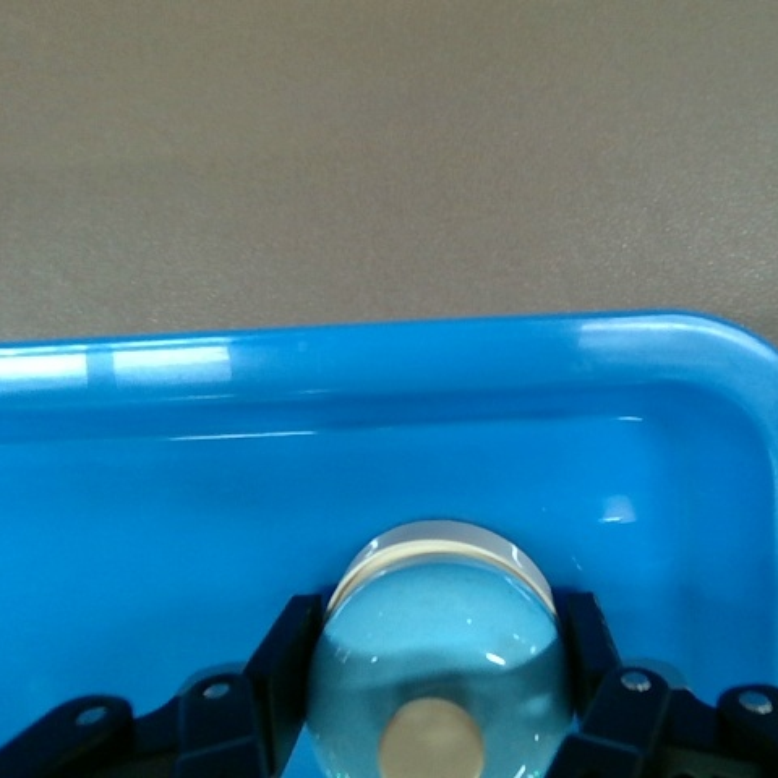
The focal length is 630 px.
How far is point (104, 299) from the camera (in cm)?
15.4
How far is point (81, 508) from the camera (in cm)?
15.5
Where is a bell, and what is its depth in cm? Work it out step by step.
Location: (440, 650)
Edge pixels: (316, 649), (563, 649)
Size in the image = 563 - 316 = 247 px
Physical size ≈ 5.2 cm
Depth = focal length · physical size / size in the image = 630 · 5.2 / 247 = 13.3 cm
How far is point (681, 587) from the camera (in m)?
0.153
